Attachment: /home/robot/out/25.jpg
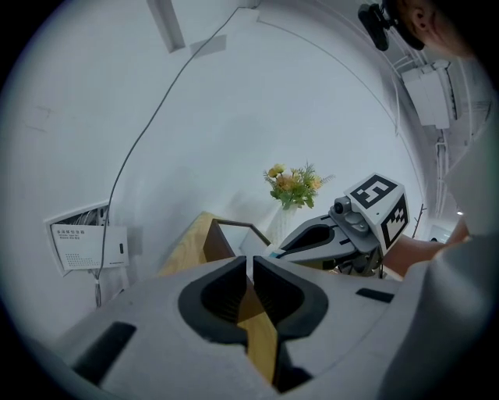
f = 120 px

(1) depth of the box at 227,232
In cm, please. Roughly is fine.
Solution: about 30 cm
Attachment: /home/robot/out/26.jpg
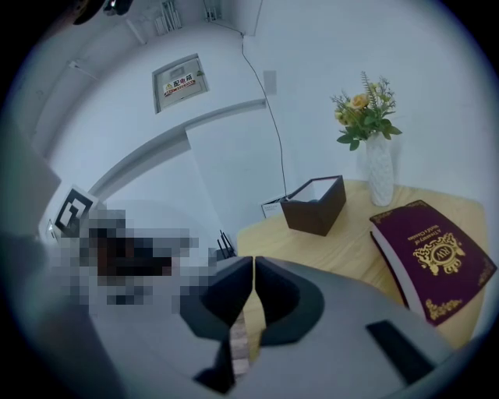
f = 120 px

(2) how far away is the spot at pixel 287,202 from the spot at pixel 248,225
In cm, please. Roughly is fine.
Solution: about 66 cm
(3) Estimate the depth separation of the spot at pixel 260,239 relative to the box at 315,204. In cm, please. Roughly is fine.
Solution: about 12 cm
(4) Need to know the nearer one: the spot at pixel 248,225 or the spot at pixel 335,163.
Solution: the spot at pixel 335,163
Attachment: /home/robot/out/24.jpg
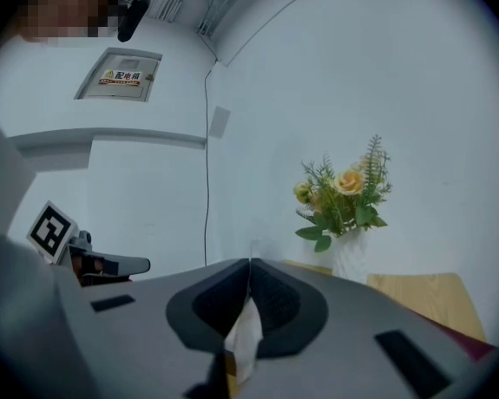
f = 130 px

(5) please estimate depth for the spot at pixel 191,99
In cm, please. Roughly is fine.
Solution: about 71 cm
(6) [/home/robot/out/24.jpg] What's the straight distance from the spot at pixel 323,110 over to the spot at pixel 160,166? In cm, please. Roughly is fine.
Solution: about 79 cm
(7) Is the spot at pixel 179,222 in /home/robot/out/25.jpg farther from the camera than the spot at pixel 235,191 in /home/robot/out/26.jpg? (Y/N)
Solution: N
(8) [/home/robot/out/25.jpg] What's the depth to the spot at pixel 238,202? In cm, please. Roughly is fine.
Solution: about 53 cm
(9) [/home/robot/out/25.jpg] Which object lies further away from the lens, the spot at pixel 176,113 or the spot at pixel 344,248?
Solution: the spot at pixel 176,113
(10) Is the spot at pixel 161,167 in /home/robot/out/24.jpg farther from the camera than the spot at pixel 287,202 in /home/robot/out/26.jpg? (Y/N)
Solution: Y
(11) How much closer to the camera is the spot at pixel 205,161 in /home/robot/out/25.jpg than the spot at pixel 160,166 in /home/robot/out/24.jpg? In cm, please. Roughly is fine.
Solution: 14 cm
